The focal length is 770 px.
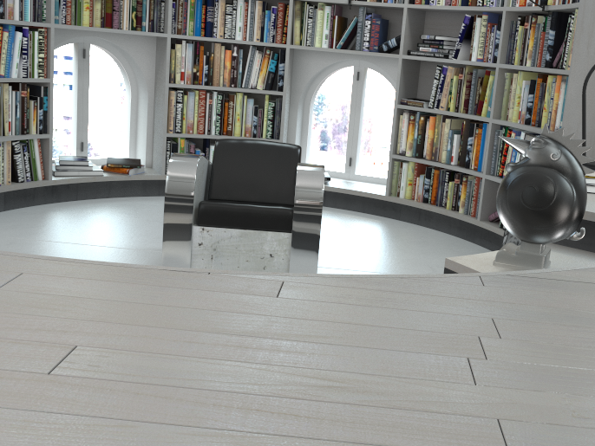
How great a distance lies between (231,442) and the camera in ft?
3.86

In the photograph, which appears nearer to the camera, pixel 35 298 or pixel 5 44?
pixel 35 298

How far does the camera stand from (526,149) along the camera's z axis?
2.85m

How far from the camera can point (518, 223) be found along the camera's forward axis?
2.81 metres

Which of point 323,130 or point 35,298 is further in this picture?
point 323,130

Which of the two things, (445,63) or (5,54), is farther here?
(445,63)

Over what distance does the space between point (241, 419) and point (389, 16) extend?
210 inches

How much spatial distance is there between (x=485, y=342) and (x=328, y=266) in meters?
2.99

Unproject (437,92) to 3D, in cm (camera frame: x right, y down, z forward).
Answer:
(105, -98, 568)

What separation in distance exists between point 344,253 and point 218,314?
3274mm

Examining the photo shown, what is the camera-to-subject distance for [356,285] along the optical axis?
1987 mm

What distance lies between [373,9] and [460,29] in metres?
0.89

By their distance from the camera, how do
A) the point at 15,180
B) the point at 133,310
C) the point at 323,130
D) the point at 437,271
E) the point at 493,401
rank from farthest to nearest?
the point at 323,130, the point at 15,180, the point at 437,271, the point at 133,310, the point at 493,401

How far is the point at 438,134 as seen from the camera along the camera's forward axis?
5.71m

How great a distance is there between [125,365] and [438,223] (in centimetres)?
456

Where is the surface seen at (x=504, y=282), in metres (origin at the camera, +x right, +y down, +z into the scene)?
(0.57, 0.17, 2.10)

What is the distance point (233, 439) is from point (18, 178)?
15.5 feet

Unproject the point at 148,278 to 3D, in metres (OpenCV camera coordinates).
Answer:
(-0.36, 0.14, 1.93)

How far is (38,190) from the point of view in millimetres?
5600

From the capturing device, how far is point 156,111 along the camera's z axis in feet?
20.7

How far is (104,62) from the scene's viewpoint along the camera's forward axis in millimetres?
24288

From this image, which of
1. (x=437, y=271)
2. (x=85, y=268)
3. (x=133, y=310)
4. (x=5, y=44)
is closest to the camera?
(x=133, y=310)

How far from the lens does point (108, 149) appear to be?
987 inches
